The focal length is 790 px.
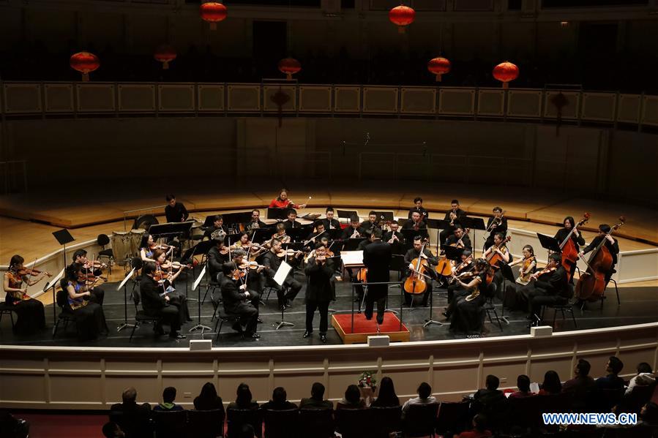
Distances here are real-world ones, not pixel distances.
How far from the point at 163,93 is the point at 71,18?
3.90 metres

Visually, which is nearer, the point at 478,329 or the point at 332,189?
the point at 478,329

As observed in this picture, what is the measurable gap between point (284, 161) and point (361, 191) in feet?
10.1

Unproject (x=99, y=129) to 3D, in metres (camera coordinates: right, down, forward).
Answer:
(-6.56, -2.55, 22.44)

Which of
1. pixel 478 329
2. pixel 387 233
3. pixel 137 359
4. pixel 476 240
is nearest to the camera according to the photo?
pixel 137 359

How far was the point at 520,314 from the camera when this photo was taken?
44.3 ft

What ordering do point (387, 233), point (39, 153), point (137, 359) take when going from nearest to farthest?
point (137, 359) < point (387, 233) < point (39, 153)

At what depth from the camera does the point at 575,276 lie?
16.0m

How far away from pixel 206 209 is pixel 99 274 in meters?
7.22

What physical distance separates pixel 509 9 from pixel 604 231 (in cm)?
1040

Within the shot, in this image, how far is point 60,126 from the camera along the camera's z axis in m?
21.8

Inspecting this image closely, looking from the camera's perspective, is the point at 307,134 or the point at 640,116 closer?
the point at 640,116

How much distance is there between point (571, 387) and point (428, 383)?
1.98m

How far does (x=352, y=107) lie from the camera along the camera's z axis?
22156mm

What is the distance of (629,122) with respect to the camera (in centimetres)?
1975

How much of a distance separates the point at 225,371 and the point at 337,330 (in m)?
2.63

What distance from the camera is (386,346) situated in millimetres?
10344

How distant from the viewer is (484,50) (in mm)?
24172

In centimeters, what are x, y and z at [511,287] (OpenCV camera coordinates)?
(316, 119, 1359)

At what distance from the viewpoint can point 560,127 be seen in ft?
70.1

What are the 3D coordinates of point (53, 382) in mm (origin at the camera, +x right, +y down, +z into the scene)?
(-3605, 2142, 10266)

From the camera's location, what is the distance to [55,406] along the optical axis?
1032 centimetres

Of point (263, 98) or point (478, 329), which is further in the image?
point (263, 98)
